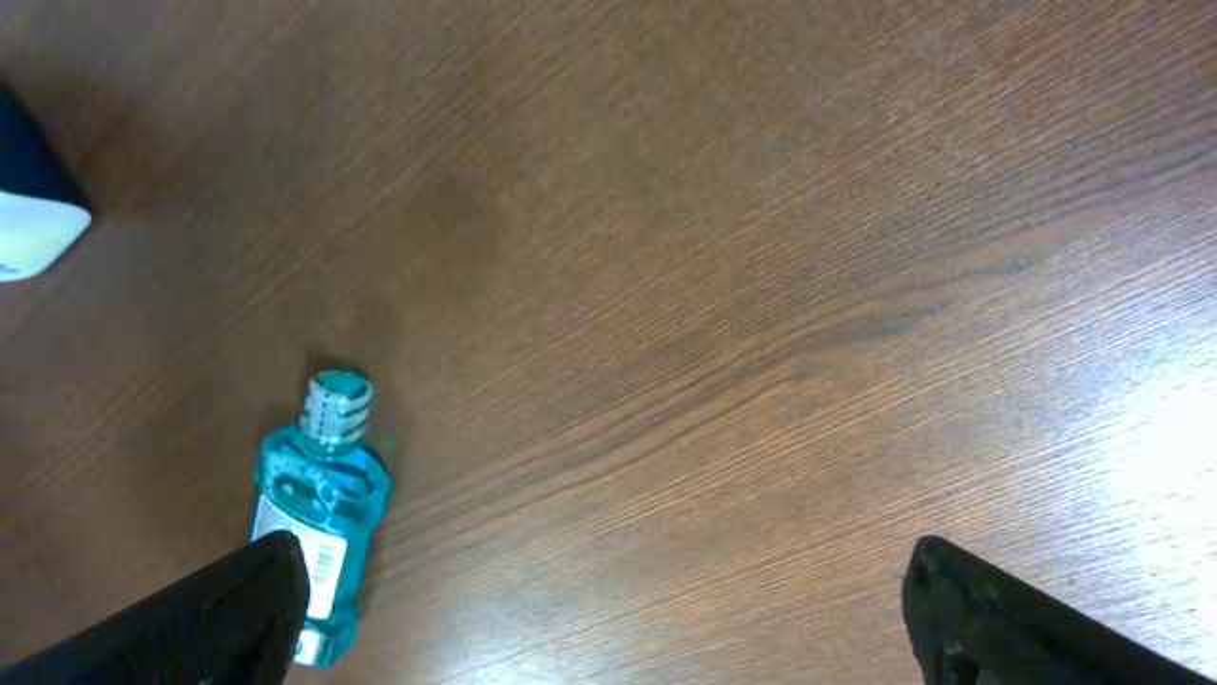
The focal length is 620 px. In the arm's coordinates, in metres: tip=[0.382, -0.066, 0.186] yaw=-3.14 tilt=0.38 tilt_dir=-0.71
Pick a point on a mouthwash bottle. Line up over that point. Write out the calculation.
Mouthwash bottle: pixel (324, 482)
Going straight down, the gripper lands at: (729, 344)
Error right in the image ≈ -0.200 m
Error up in the image ≈ -0.081 m
Image right, in the arm's axes = (cos(yaw), sin(yaw)) = (cos(-3.14), sin(-3.14)) = (-1.000, -0.002)
Image up, in the arm's axes = (-sin(yaw), cos(yaw)) = (0.002, -1.000)
Move = error right × image right + error up × image up = -0.200 × (-1.000, -0.002) + (-0.081) × (0.002, -1.000) = (0.200, 0.081) m
New position = tip + move = (0.382, -0.066) + (0.200, 0.081) = (0.582, 0.015) m
Distance to move = √(0.200² + 0.081²) = 0.216 m
Lined up before the move (within 0.02 m)? 0.216 ≥ 0.02, so no
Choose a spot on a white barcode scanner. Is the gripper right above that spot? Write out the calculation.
White barcode scanner: pixel (44, 206)
Going straight down, the gripper lands at: (729, 344)
Error right in the image ≈ -0.379 m
Error up in the image ≈ 0.060 m
Image right, in the arm's axes = (cos(yaw), sin(yaw)) = (cos(-3.14), sin(-3.14)) = (-1.000, -0.002)
Image up, in the arm's axes = (-sin(yaw), cos(yaw)) = (0.002, -1.000)
Move = error right × image right + error up × image up = -0.379 × (-1.000, -0.002) + 0.060 × (0.002, -1.000) = (0.379, -0.059) m
New position = tip + move = (0.382, -0.066) + (0.379, -0.059) = (0.761, -0.125) m
Distance to move = √(0.379² + (-0.059)²) = 0.384 m
Lined up (within 0.02 m)? 0.384 ≥ 0.02, so no
